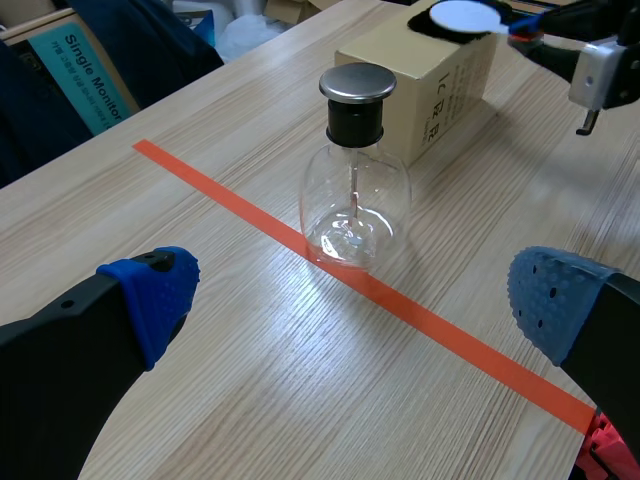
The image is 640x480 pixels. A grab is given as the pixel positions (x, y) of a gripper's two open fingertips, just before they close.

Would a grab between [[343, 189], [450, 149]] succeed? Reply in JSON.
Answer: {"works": false, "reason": "misses"}

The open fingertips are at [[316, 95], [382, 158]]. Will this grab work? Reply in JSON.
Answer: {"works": true}

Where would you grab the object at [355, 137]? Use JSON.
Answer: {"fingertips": [[311, 135], [407, 111]]}

